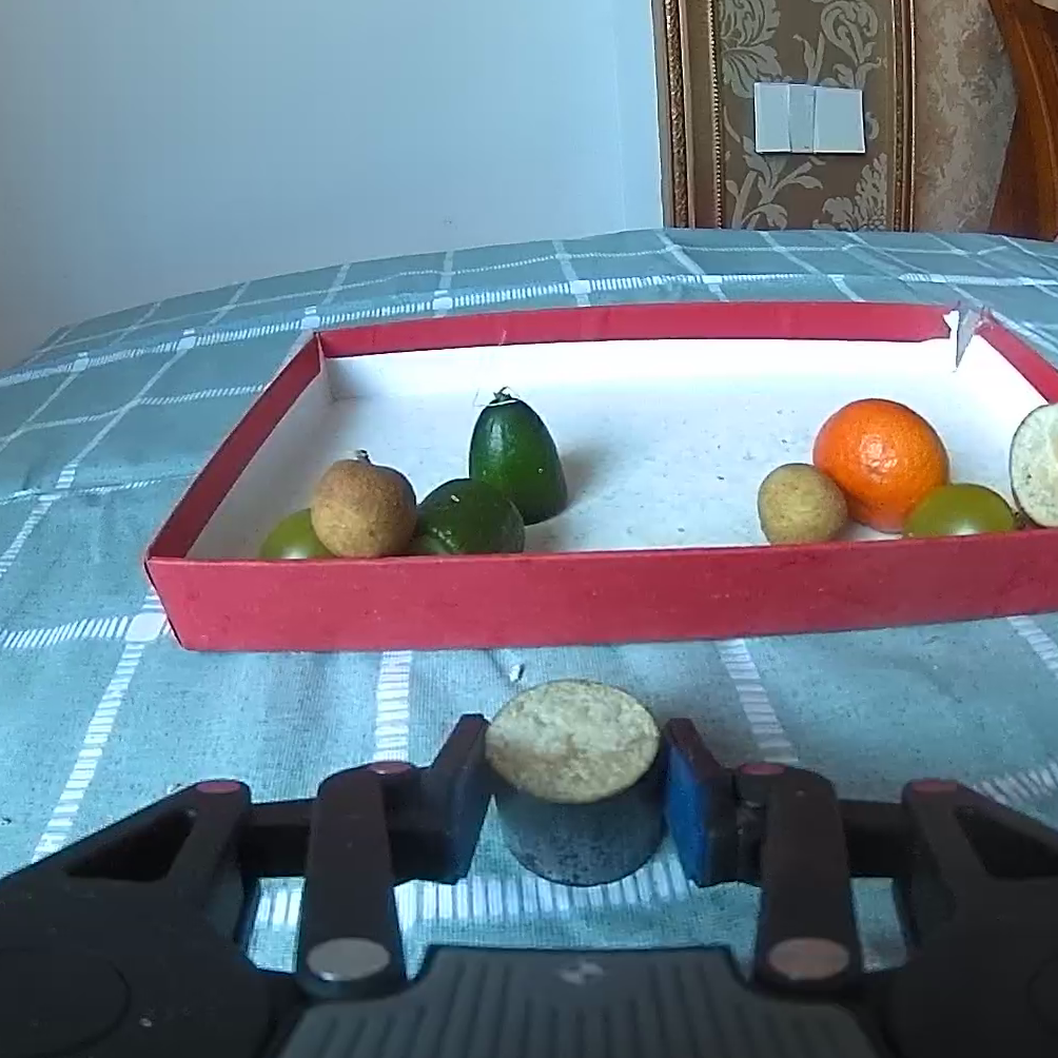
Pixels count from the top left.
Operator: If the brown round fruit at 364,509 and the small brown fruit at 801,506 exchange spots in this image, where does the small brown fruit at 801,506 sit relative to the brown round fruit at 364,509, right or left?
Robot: Left
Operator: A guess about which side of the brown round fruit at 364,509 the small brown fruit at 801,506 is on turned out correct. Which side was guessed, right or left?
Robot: Right
